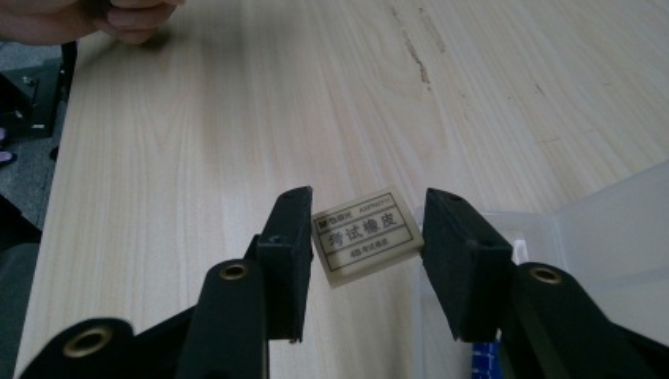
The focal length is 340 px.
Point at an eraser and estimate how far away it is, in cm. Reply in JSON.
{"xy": [366, 242], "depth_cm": 8.9}
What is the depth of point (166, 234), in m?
0.20
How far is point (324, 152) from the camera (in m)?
0.23
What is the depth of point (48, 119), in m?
1.02
